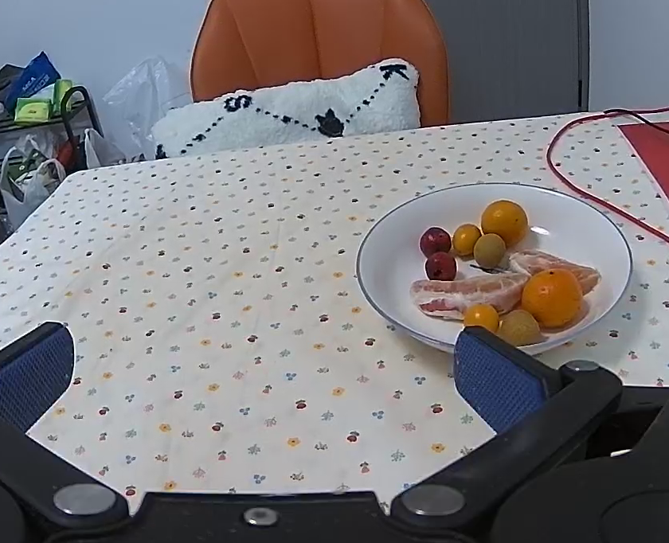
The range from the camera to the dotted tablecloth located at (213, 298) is 494 millimeters.
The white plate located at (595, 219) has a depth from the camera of 450 millimeters.
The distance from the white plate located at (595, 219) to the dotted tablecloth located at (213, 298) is 323 millimeters.
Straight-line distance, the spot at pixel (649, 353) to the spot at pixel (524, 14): 1830 millimeters.
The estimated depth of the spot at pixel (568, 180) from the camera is 572 millimeters.
